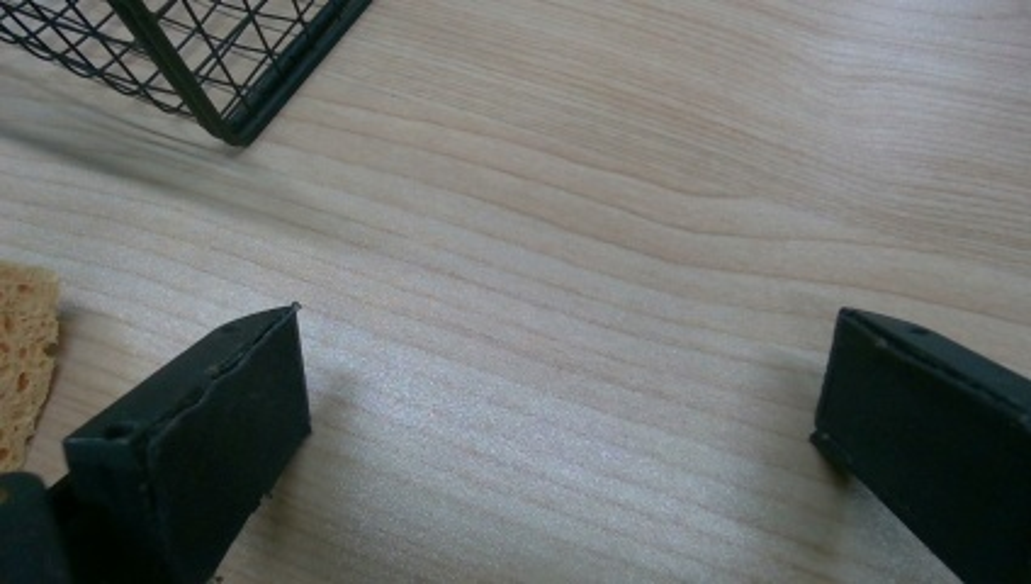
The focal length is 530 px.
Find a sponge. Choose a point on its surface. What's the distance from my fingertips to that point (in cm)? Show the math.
Where the fingertips would meet: pixel (556, 322), depth ≈ 11.2 cm
Sponge: pixel (25, 354), depth ≈ 9.6 cm
Ahead = object depth - fingertip depth = 9.6 - 11.2 = -1.6 cm
Right of the fingertips ≈ -9.8 cm
Down from the fingertips ≈ 0.5 cm
Straight-line distance = sqrt(ahead^2 + right^2 + down^2) = sqrt((-1.6)^2 + (-9.8)^2 + 0.5^2) = 9.9 cm
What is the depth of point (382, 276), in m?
0.11
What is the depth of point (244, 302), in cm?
10.7
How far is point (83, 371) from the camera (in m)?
0.10
